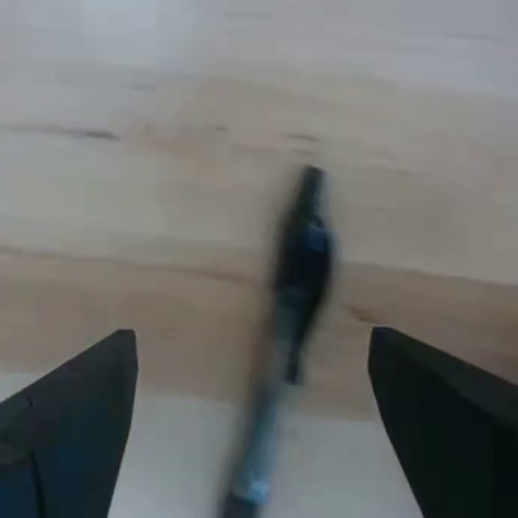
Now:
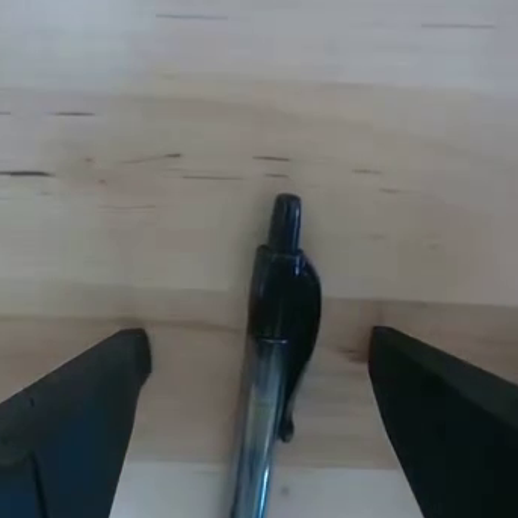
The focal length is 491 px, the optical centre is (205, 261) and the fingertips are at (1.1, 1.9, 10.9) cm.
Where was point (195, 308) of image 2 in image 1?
[226, 262]
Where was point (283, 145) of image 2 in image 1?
[311, 126]
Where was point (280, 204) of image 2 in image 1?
[305, 178]
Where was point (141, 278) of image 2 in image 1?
[182, 232]
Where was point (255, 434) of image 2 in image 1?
[269, 379]
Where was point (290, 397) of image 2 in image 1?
[304, 346]
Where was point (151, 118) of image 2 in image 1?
[203, 97]
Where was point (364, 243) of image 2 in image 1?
[377, 216]
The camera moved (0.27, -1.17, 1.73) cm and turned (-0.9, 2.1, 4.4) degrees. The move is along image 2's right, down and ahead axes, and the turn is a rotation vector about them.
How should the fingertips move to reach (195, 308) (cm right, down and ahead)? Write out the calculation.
Same point in image 1: (226, 262)
Lens distortion: small
Without the rotation = (226, 262) rotated by (0.9, -2.1, -4.4) degrees = (208, 253)
Parallax in y = 253 - 308 = -55 px
Pixels from centre = 253 - 261 = -8 px
Depth = (focal length * move down - pixels from centre * move ahead) / parallax = (491 * (-1.17) - (-8) * 1.73) / (-55) = (-574.47 - (-13.84)) / (-55) = -560.63 / (-55) = 10.2 cm
Right of the camera = (x - centre x) * depth / focal length = (195 - 205) * 10.2 / 491 = -0.2 cm
Down from the camera = (y - centre y) * depth / focal length = (308 - 261) * 10.2 / 491 = 1.0 cm
From the fingertips = (right, down, depth) - fingertips = (-0.2, 1.0, 10.2) - (1.1, 1.9, 10.9) = (-1.3, -0.9, -0.7) cm
Between the fingers? maybe
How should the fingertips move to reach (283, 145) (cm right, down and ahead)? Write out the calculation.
Same point in image 1: (311, 126)
Lens distortion: small
Without the rotation = (311, 126) rotated by (0.9, -2.1, -4.4) degrees = (282, 112)
Parallax in y = 112 - 145 = -33 px
Pixels from centre = 112 - 261 = -149 px
Depth = (focal length * move down - pixels from centre * move ahead) / parallax = (491 * (-1.17) - (-149) * 1.73) / (-33) = (-574.47 - (-257.77)) / (-33) = -316.7 / (-33) = 9.6 cm
Right of the camera = (x - centre x) * depth / focal length = (283 - 205) * 9.6 / 491 = 1.5 cm
Down from the camera = (y - centre y) * depth / focal length = (145 - 261) * 9.6 / 491 = -2.3 cm
From the fingertips = (right, down, depth) - fingertips = (1.5, -2.3, 9.6) - (1.1, 1.9, 10.9) = (0.4, -4.2, -1.3) cm
Between the fingers? no
